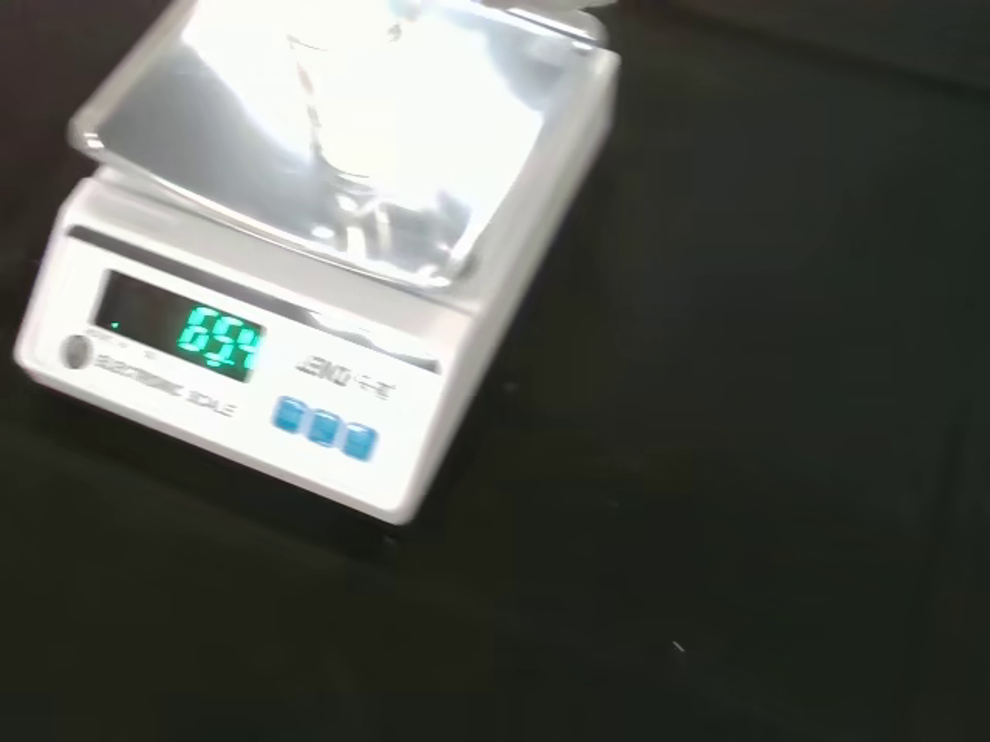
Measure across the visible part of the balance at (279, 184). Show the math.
Actual size ≈ 20.4 cm
Edges: (84, 106), (526, 284)
Size in pixels = sqrt((526 - 84)^2 + (284 - 106)^2) = 476 px
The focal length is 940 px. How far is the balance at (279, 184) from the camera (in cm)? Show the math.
Distance from the camera = focal length * actual size / size in pixels = 940 * 20.4 / 476 = 40.3 cm
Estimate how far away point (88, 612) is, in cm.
38.9
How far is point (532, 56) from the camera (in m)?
0.420
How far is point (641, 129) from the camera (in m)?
0.495
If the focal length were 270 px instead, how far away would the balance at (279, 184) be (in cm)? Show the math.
Distance from the camera = focal length * actual size / size in pixels = 270 * 20.4 / 476 = 11.6 cm
